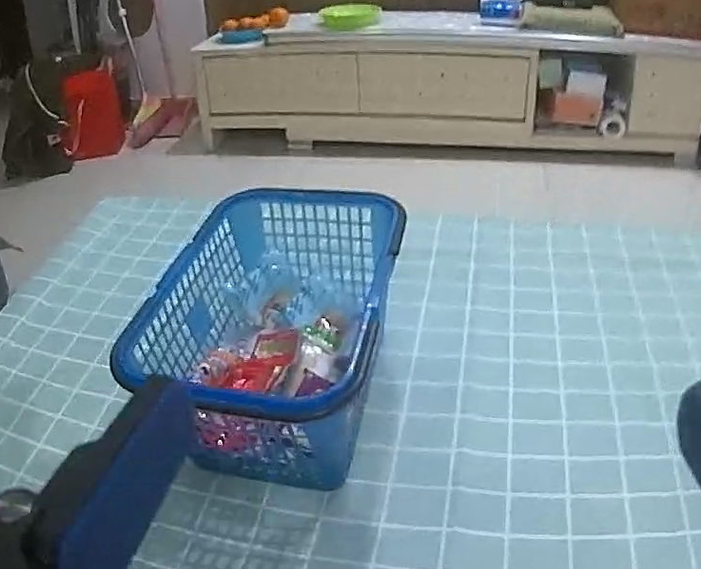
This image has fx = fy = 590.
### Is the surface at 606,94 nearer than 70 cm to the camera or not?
No

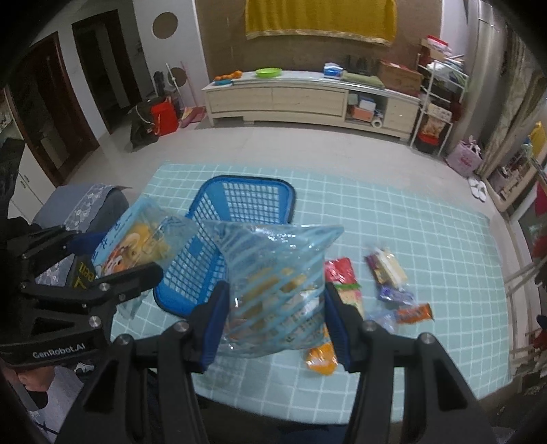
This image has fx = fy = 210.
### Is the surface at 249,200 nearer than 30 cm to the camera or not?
No

